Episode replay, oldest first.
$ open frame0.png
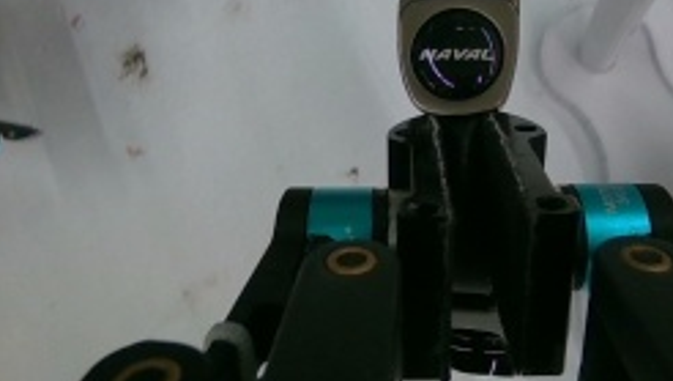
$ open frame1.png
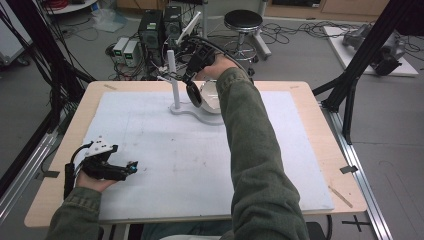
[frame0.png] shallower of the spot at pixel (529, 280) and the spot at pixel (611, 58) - The spot at pixel (529, 280)
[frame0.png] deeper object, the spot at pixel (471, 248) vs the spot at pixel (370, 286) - The spot at pixel (471, 248)
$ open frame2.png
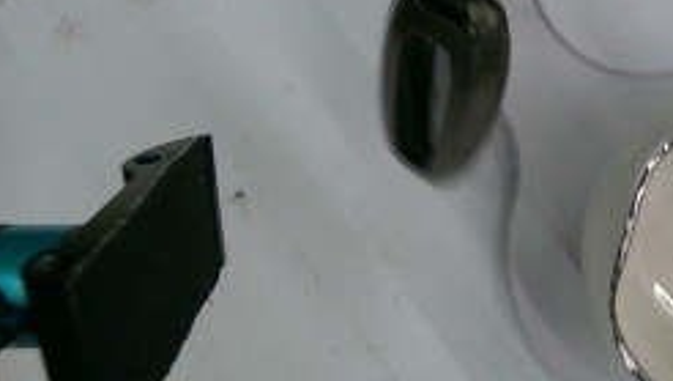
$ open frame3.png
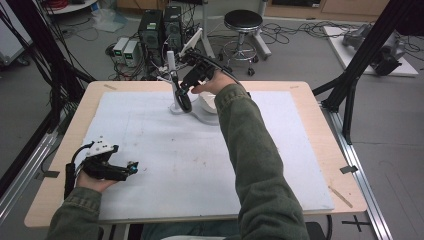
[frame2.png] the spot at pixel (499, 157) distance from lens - 27.0 centimeters
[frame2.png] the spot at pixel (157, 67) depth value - 30.2 centimeters
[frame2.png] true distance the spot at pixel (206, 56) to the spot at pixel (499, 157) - 15.1 centimeters
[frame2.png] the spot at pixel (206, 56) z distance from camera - 29.8 centimeters
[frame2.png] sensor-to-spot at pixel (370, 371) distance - 27.7 centimeters
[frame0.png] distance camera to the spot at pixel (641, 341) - 5.9 centimeters
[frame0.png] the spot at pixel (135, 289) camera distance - 35.9 centimeters
